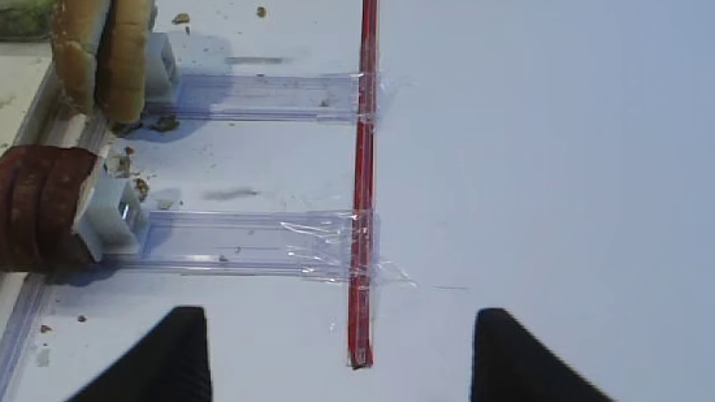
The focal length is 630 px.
### Left or right of the gripper: the red strip?
(a) right
(b) left
a

### Tool tip moves 440 millimetres along its heading. Still short of the red strip afterwards?
(a) Yes
(b) No
b

